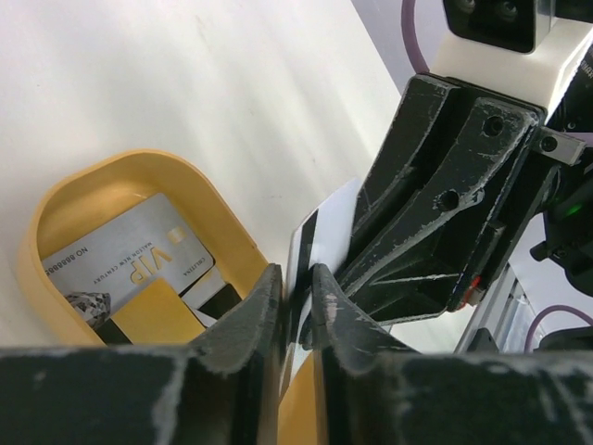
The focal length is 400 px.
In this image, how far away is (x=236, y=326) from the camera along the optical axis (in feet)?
0.29

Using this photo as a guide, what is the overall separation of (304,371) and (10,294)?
0.17 m

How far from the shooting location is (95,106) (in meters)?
0.25

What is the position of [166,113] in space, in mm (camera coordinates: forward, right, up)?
(281, -91, 76)

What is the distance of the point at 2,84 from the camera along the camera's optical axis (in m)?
0.21

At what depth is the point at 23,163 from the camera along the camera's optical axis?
0.21 meters

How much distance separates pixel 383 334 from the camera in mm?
85

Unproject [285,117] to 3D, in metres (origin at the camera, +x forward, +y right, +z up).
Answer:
(0.376, -0.010, 0.099)

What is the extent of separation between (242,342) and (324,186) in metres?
0.31

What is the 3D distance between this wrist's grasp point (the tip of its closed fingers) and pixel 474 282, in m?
0.09

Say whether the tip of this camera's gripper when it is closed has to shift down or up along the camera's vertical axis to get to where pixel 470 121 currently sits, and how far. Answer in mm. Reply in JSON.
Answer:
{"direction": "up", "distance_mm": 59}

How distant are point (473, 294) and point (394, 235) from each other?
63 millimetres

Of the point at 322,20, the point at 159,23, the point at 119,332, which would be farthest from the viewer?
the point at 322,20

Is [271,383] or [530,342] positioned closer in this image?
[271,383]

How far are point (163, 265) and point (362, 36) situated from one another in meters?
0.48

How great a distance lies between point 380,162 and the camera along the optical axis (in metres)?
0.18

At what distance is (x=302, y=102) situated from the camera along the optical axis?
40.3 cm

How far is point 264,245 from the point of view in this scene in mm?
301

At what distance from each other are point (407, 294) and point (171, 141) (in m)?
0.19

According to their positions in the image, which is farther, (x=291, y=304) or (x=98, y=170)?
(x=98, y=170)

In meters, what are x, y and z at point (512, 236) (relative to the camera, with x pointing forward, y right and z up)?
(0.178, 0.097, -0.006)

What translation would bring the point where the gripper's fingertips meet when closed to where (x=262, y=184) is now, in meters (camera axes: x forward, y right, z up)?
(0.174, -0.028, 0.049)

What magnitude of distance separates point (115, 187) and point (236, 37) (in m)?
0.21

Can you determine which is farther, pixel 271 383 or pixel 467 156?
pixel 467 156

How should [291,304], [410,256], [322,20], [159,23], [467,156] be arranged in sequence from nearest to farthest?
1. [291,304]
2. [467,156]
3. [410,256]
4. [159,23]
5. [322,20]

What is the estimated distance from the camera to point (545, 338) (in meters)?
0.38

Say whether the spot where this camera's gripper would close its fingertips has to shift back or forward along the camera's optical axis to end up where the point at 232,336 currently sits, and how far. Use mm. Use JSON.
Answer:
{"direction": "back", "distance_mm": 66}
